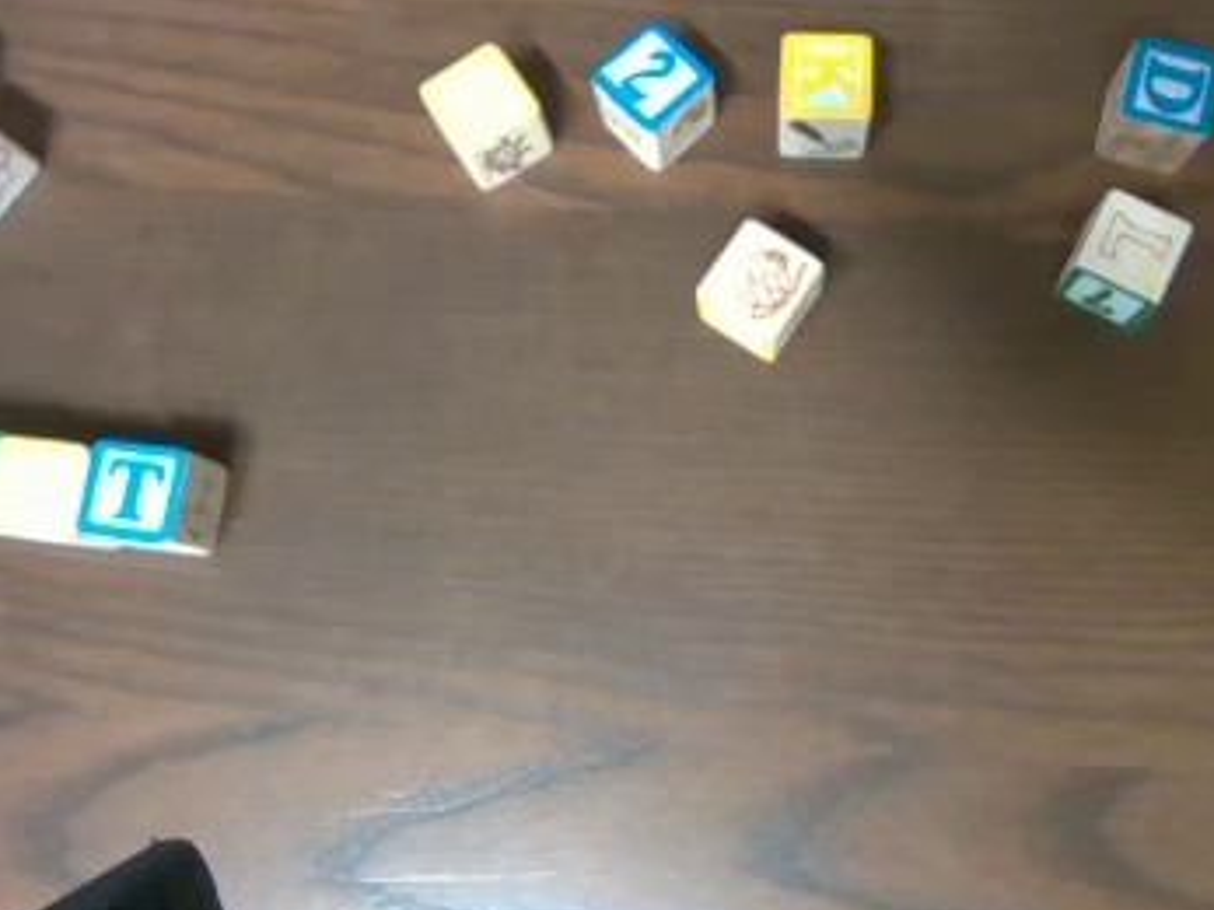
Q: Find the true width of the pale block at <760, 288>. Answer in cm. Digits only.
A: 3.3
